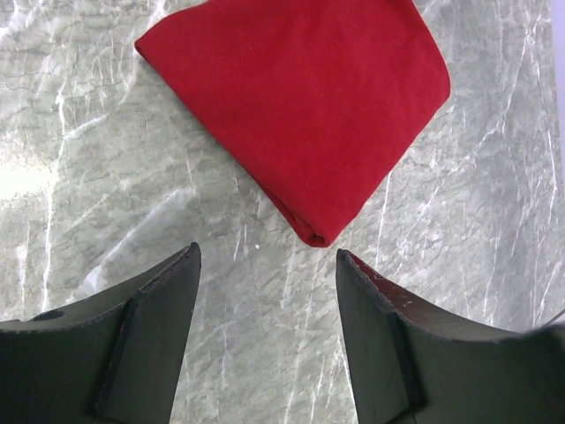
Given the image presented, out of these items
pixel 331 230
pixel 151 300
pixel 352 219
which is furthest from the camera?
pixel 352 219

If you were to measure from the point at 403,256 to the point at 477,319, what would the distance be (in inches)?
6.90

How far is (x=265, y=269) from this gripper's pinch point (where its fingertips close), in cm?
14.6

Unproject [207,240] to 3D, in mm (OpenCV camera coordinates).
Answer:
(-57, 20, 266)

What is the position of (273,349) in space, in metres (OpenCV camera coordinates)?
(-0.007, 0.116, 0.297)

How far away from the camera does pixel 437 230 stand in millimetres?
409

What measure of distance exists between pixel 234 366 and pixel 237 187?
14.4 cm

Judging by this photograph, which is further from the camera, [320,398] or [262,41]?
[320,398]

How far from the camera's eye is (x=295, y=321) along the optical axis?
308 millimetres

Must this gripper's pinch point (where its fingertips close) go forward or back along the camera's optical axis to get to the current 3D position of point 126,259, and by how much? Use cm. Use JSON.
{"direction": "forward", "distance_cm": 8.8}

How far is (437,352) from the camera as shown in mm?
55

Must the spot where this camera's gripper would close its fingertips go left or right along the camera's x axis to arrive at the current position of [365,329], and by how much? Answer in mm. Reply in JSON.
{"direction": "right", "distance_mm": 30}

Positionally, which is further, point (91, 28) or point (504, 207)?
point (504, 207)

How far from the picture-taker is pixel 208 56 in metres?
0.238

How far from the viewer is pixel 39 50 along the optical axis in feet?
0.689

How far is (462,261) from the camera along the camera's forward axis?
43.5 cm

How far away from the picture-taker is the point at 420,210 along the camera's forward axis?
0.393 m

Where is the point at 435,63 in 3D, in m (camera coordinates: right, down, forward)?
(0.163, -0.159, 0.361)

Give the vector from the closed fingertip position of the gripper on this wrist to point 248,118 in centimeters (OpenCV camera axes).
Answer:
(-1.8, -8.7, 10.3)

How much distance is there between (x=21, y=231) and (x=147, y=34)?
145 millimetres

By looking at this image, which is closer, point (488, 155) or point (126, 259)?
point (126, 259)

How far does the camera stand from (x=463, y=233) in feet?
1.433

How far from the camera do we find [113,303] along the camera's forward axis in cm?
8.5

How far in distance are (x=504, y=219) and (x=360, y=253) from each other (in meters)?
0.280

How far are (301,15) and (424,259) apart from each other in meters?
0.286

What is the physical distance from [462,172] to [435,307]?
1.316 ft

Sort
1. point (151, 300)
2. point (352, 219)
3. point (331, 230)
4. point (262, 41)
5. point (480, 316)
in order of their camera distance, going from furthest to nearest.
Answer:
point (480, 316), point (352, 219), point (331, 230), point (262, 41), point (151, 300)
